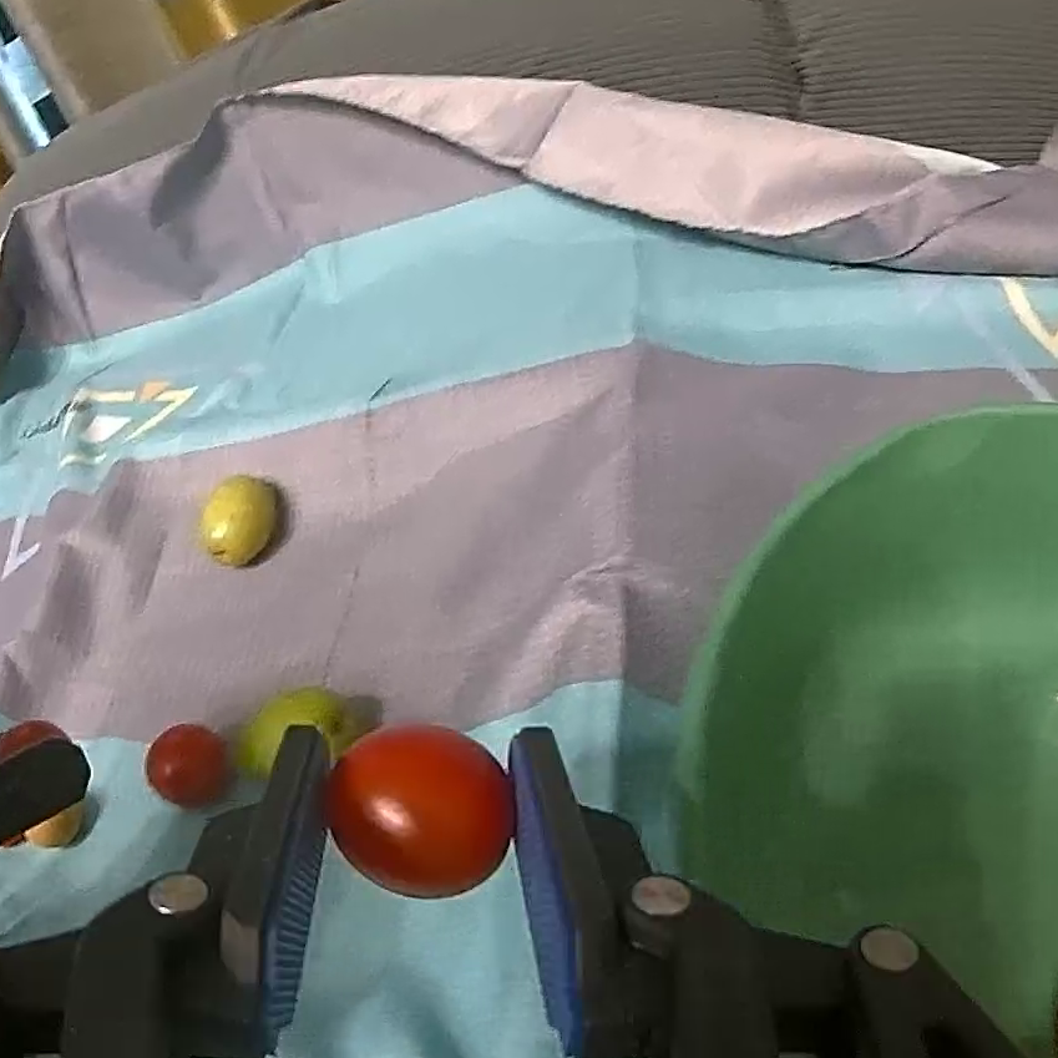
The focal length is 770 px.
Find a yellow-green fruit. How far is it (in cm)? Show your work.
Position in the image: (238, 516)
Edges: (228, 564), (250, 476)
Size in the image = sqrt((250 - 228)**2 + (564 - 476)**2) = 91 px
Real size ~ 4.2 cm
Distance = focal length * real size / size in the image = 770 * 4.2 / 91 = 35.5 cm
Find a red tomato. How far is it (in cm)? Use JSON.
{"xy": [419, 803], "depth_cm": 10.6}
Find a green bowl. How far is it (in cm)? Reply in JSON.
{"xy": [958, 674], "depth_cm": 18.8}
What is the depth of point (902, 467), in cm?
17.1
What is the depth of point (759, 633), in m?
0.163
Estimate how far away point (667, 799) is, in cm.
19.4
